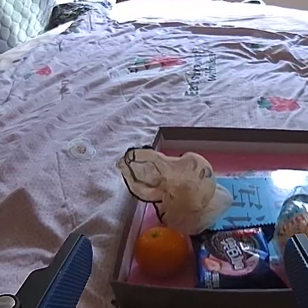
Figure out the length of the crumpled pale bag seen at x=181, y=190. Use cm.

8.1 centimeters

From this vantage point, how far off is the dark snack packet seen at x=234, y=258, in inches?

8.2 inches

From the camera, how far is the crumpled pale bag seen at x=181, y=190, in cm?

22.9 centimeters

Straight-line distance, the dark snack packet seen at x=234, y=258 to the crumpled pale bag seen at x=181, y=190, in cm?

6.1 centimeters

